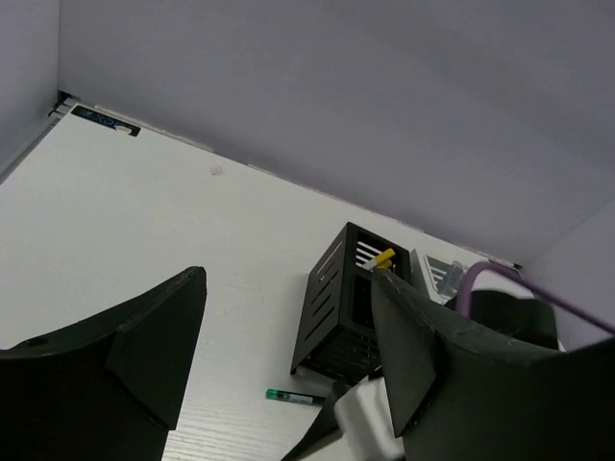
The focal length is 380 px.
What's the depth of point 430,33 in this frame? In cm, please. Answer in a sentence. From where the picture was taken, point 430,33 is about 63.4 centimeters away.
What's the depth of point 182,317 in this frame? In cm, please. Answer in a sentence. From where the picture was taken, point 182,317 is about 12.0 centimeters away.
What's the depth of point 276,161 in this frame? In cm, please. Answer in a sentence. From where the picture was taken, point 276,161 is about 80.8 centimeters away.
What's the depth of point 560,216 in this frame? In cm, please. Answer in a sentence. From where the picture was taken, point 560,216 is about 92.7 centimeters away.
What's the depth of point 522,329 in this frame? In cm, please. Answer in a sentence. From where the picture was taken, point 522,329 is about 23.0 centimeters away.
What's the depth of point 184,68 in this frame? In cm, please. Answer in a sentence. From where the picture was taken, point 184,68 is about 67.1 centimeters away.
